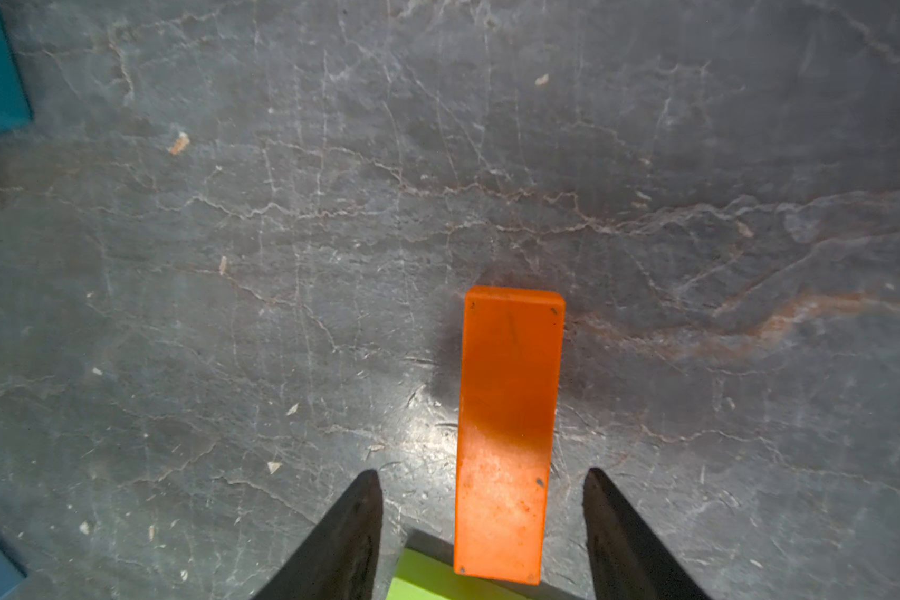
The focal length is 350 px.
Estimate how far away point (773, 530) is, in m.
0.124
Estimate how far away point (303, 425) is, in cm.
13.5
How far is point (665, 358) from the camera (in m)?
0.118
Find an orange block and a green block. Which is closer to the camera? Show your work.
Orange block: at (511, 318), depth ≈ 10.0 cm
Green block: at (434, 595), depth ≈ 12.3 cm
Comparison: 10.0 < 12.3
Answer: orange block
